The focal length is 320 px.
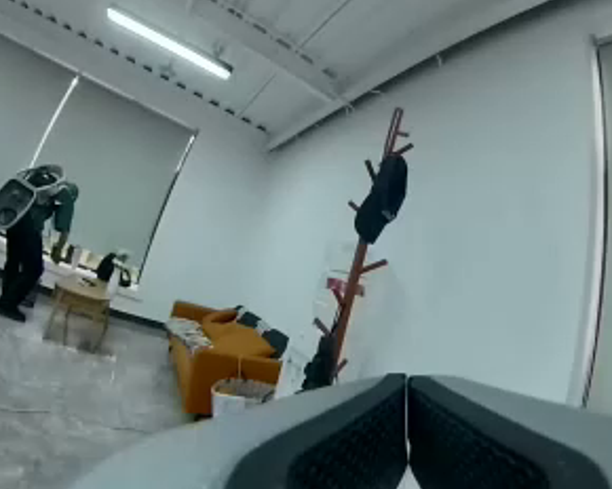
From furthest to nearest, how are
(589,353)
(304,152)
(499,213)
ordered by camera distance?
(304,152) > (499,213) > (589,353)

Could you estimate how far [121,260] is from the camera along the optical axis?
3.16 meters

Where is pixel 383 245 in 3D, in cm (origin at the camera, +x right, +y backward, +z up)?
(43.2, -177.8, -0.8)

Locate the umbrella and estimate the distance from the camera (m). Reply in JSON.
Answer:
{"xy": [319, 357], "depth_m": 0.891}

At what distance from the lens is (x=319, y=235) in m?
2.58

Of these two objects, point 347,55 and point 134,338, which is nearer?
point 347,55

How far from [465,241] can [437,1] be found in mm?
1607

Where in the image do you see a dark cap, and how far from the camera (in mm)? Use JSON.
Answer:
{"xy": [385, 194], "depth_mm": 910}

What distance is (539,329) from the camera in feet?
2.87

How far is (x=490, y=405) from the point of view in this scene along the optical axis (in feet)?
0.24

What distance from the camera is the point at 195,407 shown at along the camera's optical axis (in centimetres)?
185.9

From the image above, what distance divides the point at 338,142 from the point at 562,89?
2.07m

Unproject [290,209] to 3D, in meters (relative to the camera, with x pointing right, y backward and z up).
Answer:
(-0.168, -3.365, 0.358)

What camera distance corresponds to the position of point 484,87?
58.19 inches

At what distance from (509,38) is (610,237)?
1.37m

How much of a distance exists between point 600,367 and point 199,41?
12.853 feet

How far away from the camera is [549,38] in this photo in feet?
3.78

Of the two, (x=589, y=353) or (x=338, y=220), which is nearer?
(x=589, y=353)

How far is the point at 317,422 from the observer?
8.1 centimetres

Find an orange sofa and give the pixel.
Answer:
[218,344]
